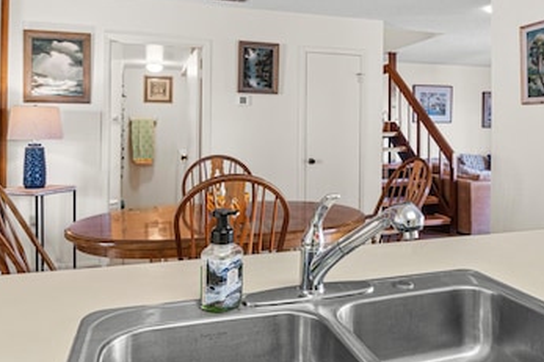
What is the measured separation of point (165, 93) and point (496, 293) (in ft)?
21.2

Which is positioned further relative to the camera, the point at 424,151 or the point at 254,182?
the point at 424,151

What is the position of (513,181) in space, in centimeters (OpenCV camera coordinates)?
(181, 0, 385)

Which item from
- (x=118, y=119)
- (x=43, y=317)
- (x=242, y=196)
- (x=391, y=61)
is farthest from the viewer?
(x=391, y=61)

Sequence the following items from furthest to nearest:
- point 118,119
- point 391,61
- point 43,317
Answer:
point 391,61 > point 118,119 > point 43,317

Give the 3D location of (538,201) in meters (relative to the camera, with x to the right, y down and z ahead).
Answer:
(1.88, 0.14, 3.60)

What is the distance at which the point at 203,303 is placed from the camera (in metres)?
0.92

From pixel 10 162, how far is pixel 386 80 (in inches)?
182

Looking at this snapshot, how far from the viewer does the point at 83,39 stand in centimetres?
488

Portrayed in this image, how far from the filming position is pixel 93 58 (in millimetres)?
4886

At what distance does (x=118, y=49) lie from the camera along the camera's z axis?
6.23m

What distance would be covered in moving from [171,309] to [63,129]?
169 inches

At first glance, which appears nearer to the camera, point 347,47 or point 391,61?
point 347,47

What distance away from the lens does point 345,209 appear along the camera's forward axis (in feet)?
10.7

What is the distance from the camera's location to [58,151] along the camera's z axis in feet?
16.0

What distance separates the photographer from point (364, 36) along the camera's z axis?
5.51 m

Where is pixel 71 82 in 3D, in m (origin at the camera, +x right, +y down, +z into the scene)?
(-1.69, -0.82, 4.85)

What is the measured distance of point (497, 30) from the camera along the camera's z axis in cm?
405

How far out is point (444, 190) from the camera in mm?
5930

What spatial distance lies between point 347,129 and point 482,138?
4692 millimetres

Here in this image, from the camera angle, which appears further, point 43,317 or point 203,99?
point 203,99

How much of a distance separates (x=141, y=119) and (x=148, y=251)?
4864mm

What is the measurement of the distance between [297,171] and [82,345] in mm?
4582
